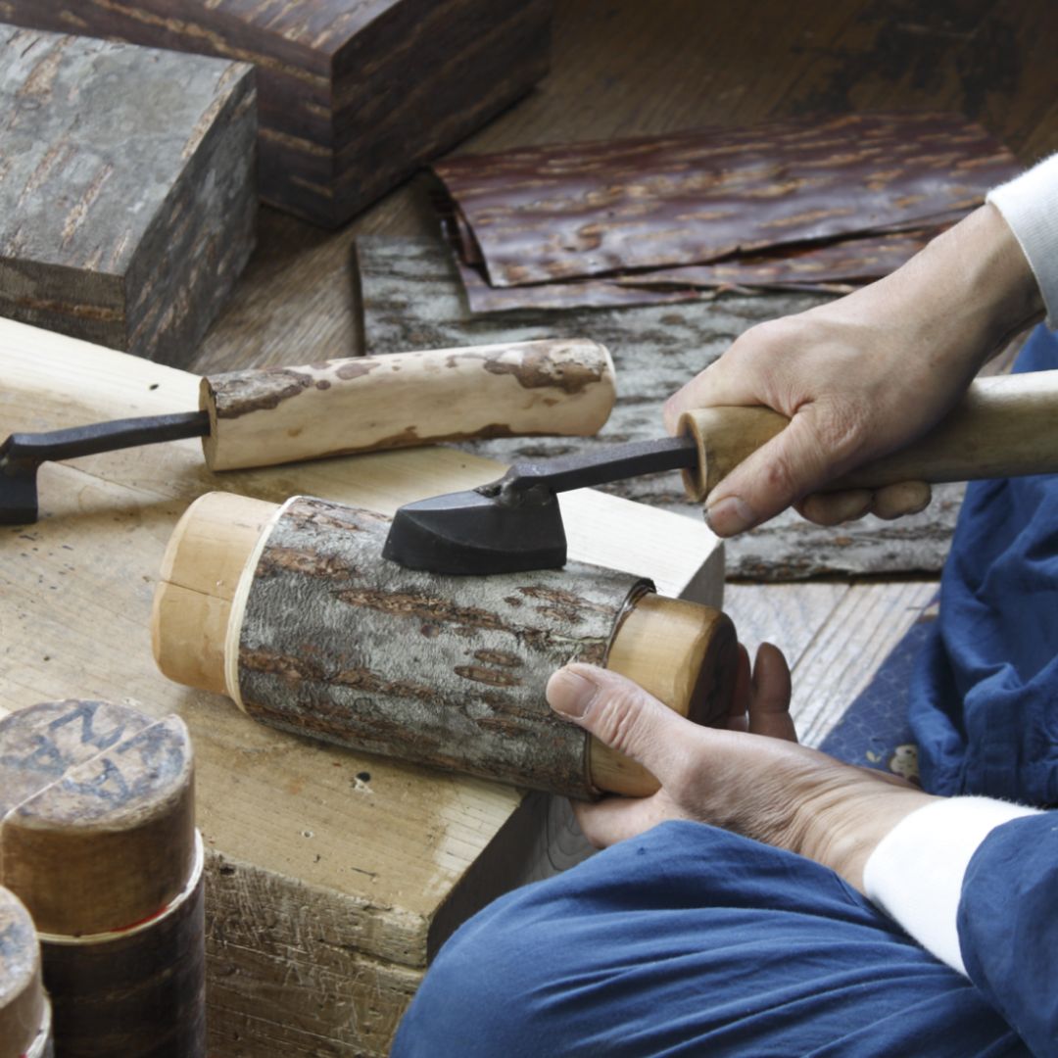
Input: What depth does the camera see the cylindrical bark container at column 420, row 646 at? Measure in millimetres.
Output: 708 millimetres
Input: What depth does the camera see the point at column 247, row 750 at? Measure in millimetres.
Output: 735 millimetres
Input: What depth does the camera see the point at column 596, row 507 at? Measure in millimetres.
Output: 840 millimetres
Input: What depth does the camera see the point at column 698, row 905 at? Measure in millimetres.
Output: 666 millimetres
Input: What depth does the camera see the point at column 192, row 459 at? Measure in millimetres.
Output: 839 millimetres
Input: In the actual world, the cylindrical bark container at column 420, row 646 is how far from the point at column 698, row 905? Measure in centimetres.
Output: 11.6 centimetres
